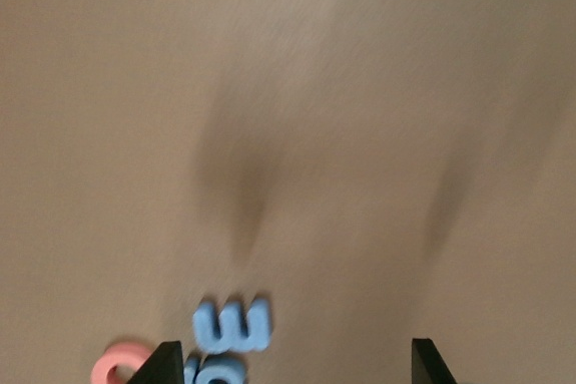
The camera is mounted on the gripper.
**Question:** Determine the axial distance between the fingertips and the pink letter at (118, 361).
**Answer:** approximately 28 mm

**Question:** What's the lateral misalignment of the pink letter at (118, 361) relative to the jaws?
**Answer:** 92 mm left

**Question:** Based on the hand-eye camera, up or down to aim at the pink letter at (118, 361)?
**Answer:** down

